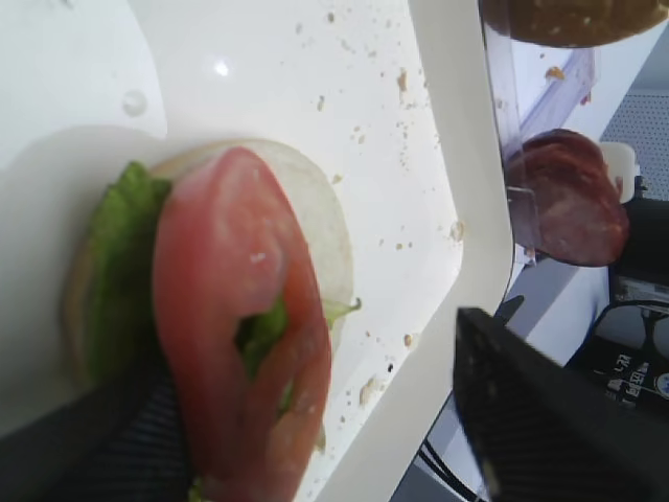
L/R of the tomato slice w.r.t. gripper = left
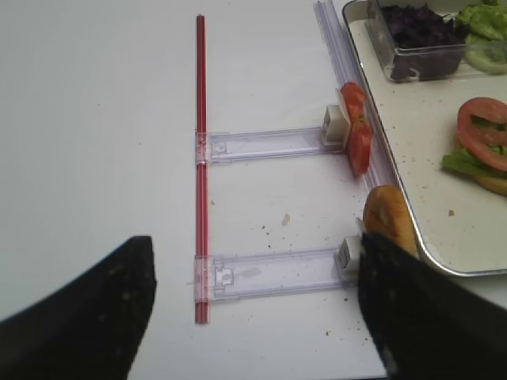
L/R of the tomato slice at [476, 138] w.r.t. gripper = right
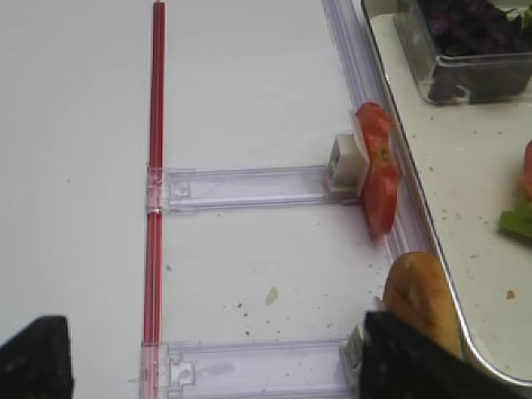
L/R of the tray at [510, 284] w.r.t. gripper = right
